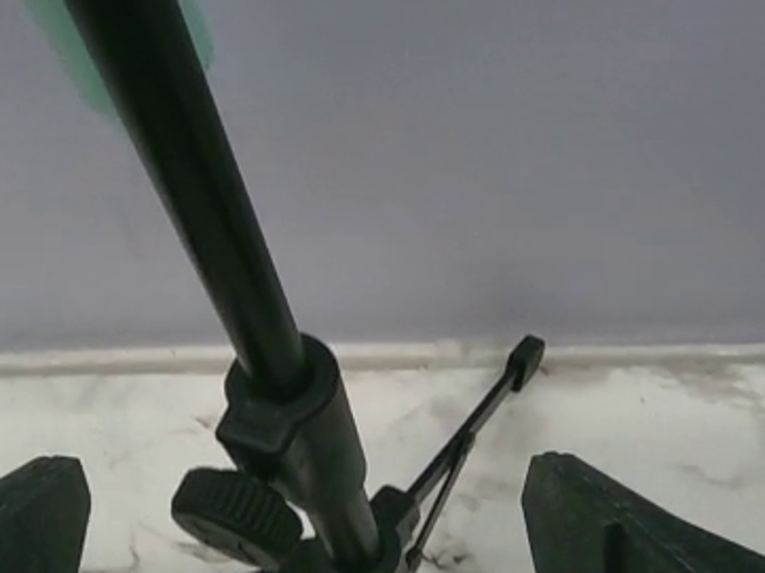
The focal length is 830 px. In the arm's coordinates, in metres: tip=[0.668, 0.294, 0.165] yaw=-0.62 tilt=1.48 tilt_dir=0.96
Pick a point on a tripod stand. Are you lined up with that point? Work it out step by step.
Tripod stand: pixel (286, 432)
Going straight down, the gripper lands at: (303, 478)
Offset right in the picture: about 0.001 m
Offset up in the picture: about -0.002 m
Picture right, in the arm's axes = (cos(yaw), sin(yaw)) = (cos(-0.62), sin(-0.62)) = (0.814, -0.581)
Picture up, in the arm's axes = (-sin(yaw), cos(yaw)) = (0.581, 0.814)
Move = offset right * picture right + offset up * picture up = 0.001 * (0.814, -0.581) + (-0.002) * (0.581, 0.814) = (0.000, -0.002) m
Goal = tip + move = (0.668, 0.294) + (0.000, -0.002) = (0.668, 0.292) m
Length of the move = sqrt(0.000^2 + (-0.002)^2) = 0.002 m
Lined up (within 0.02 m)? 0.002 < 0.02, so yes
